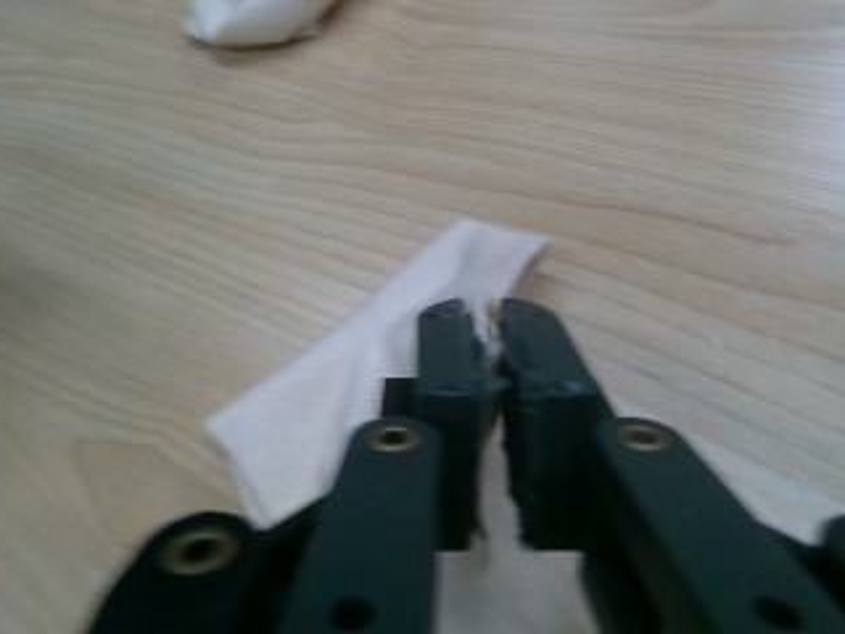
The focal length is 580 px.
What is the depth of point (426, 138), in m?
0.19
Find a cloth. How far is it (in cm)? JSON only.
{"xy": [281, 429], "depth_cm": 12.8}
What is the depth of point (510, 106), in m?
0.19
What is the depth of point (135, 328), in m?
0.17
